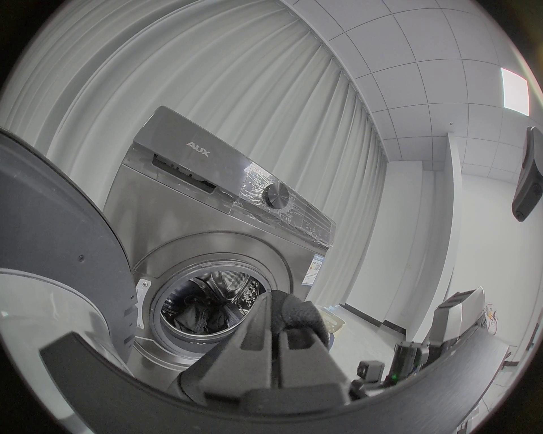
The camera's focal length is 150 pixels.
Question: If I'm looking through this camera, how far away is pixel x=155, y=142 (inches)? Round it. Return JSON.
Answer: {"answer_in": 7}

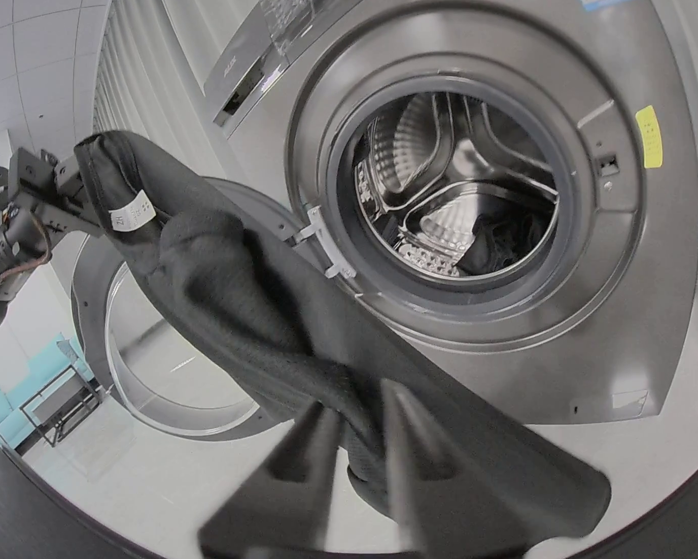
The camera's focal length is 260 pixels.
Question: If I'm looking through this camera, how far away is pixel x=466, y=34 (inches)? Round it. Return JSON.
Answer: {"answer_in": 6}

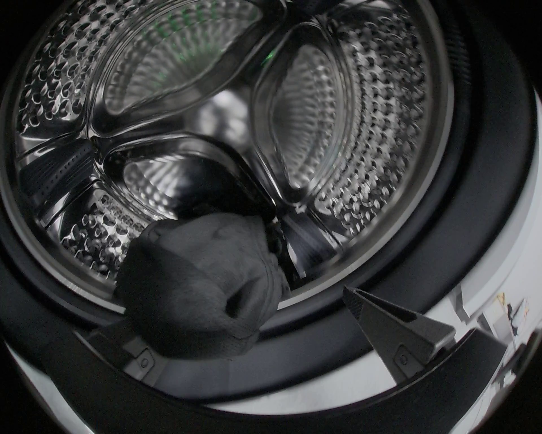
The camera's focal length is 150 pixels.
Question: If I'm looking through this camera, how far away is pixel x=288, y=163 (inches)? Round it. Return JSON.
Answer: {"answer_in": 11}

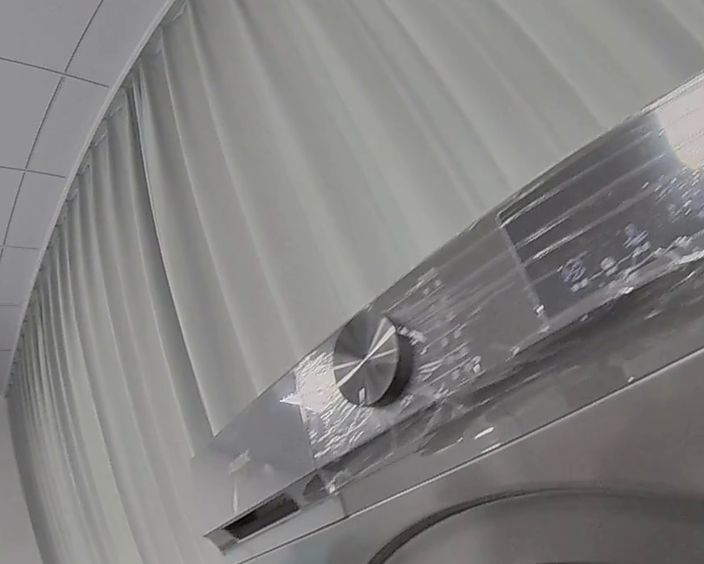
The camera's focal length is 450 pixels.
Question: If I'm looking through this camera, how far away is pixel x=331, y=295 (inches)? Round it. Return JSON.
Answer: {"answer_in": 41}

